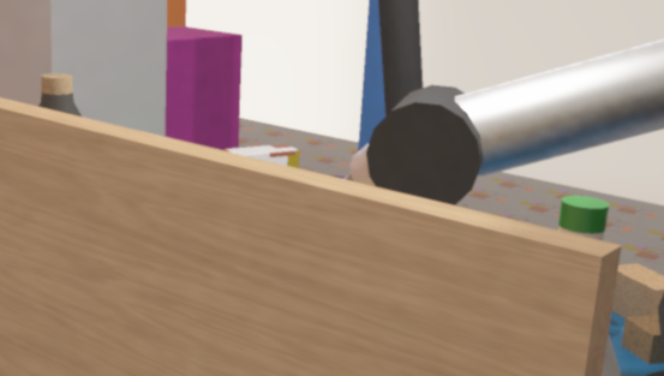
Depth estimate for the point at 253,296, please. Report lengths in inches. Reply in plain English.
From the look of it, the point at 253,296 is 18.9 in from the camera.
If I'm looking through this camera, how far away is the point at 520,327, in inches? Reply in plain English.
The distance from the camera to the point at 520,327 comes out to 15.6 in.
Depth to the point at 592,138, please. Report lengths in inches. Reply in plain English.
The z-distance from the camera to the point at 592,138 is 35.6 in.
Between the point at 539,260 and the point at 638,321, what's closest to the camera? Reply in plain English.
From the camera's viewpoint, the closer of the point at 539,260 and the point at 638,321 is the point at 539,260.
